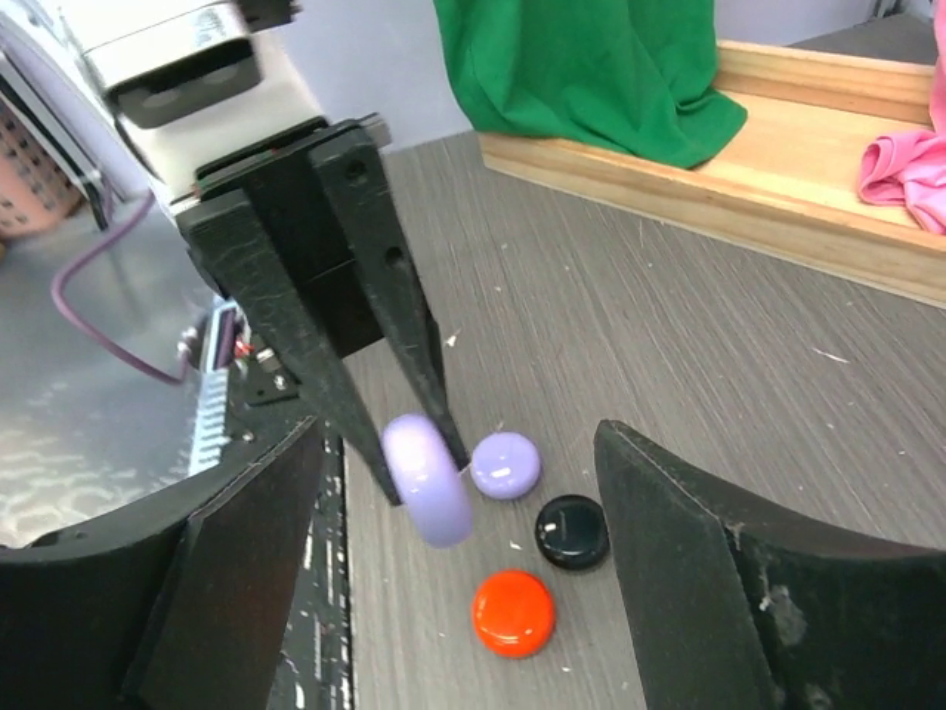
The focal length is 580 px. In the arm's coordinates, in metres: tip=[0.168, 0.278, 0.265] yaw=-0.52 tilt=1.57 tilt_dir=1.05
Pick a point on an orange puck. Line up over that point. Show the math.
Orange puck: pixel (513, 607)
Spot straight below the gripper: (524, 657)
Gap right in the picture: about -0.005 m
Gap up in the picture: about 0.026 m
Picture right, in the arm's axes = (cos(yaw), sin(yaw)) = (cos(-0.52), sin(-0.52)) = (0.868, -0.497)
Picture up, in the arm's axes = (-sin(yaw), cos(yaw)) = (0.497, 0.868)
Move = gap right * picture right + gap up * picture up = -0.005 * (0.868, -0.497) + 0.026 * (0.497, 0.868) = (0.009, 0.025) m
Goal = tip + move = (0.168, 0.278) + (0.009, 0.025) = (0.177, 0.303) m
Distance to move = sqrt(0.009^2 + 0.025^2) = 0.027 m
Already lined up (within 0.02 m)? 0.027 >= 0.02, so no
